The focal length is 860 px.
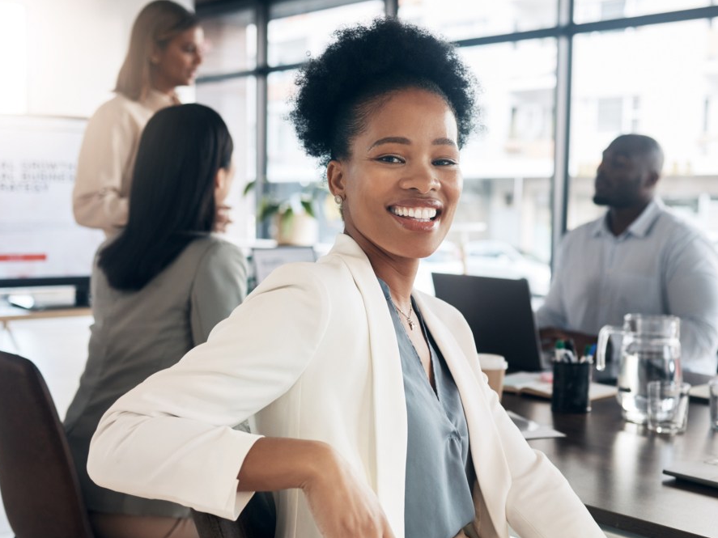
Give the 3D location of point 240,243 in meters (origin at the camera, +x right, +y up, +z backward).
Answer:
(-0.94, 0.20, -6.86)

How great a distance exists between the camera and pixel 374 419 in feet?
3.41

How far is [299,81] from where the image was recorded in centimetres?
130

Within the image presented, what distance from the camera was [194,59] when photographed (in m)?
3.17

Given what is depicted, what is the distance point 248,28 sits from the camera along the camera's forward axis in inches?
274

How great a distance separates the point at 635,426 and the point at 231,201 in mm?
5750

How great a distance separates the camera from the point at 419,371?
1189 millimetres

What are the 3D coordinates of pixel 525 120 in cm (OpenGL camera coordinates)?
(100, 89, -514)

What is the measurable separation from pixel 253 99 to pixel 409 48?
5910 millimetres

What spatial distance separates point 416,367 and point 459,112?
1.38ft

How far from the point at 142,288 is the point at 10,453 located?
0.49 metres

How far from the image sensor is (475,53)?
5386mm

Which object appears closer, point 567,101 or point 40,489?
point 40,489

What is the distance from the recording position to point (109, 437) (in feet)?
3.05

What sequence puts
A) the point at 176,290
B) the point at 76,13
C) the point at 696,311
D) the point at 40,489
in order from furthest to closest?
1. the point at 76,13
2. the point at 696,311
3. the point at 176,290
4. the point at 40,489

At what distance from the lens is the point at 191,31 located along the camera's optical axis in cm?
312

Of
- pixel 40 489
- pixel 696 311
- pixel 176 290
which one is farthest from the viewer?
pixel 696 311

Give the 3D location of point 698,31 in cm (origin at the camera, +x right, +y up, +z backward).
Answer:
(172, 120, -432)

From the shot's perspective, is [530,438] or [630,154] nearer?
[530,438]

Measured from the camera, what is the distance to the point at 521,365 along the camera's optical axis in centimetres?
229

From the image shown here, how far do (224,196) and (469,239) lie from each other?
11.7ft

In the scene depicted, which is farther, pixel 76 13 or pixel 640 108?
pixel 76 13

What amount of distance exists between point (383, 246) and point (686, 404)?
2.87ft
